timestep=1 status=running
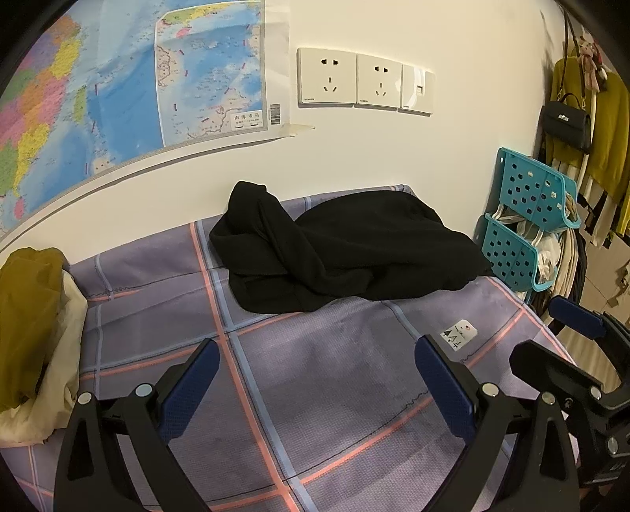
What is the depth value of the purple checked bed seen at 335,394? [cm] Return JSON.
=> {"estimate_cm": 18.1}
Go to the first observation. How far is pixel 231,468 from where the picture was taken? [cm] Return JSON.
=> {"estimate_cm": 12.9}
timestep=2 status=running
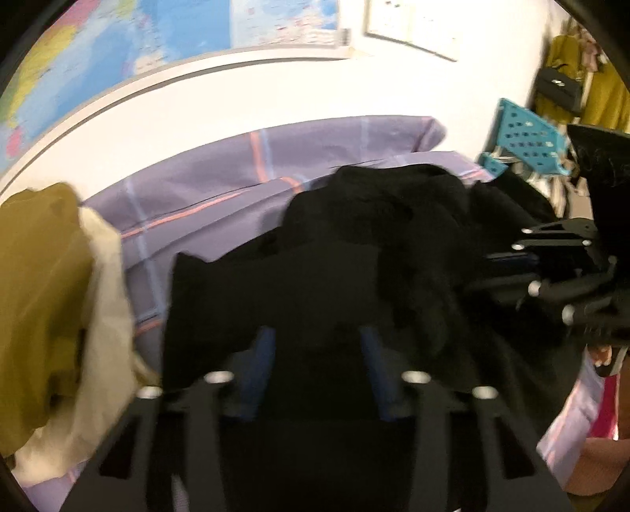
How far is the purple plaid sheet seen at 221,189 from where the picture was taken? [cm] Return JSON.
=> {"estimate_cm": 26.5}
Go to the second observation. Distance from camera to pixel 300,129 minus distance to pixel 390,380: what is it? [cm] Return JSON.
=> {"estimate_cm": 19.8}
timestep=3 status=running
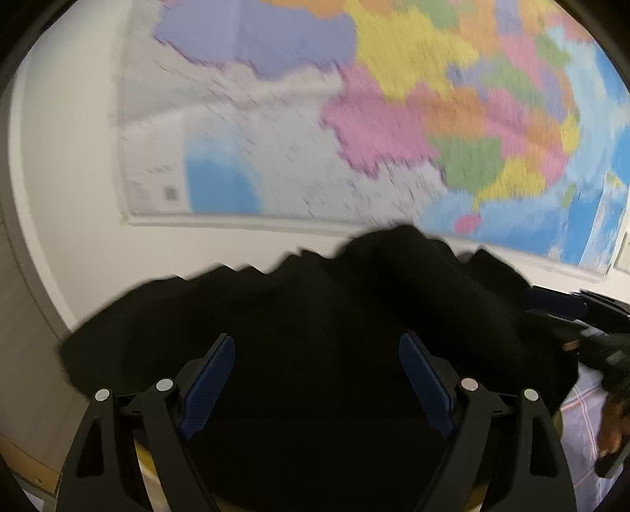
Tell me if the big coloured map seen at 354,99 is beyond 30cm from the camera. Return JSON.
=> {"estimate": false}
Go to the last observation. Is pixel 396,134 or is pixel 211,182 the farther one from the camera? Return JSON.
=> {"estimate": "pixel 211,182"}
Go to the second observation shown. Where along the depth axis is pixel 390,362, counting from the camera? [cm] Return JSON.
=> {"estimate_cm": 8.9}
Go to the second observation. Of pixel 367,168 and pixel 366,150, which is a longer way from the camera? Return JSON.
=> {"estimate": "pixel 366,150"}
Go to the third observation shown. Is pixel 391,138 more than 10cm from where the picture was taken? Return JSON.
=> {"estimate": true}
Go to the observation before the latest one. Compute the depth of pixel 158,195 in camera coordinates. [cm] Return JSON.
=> {"estimate_cm": 22.6}
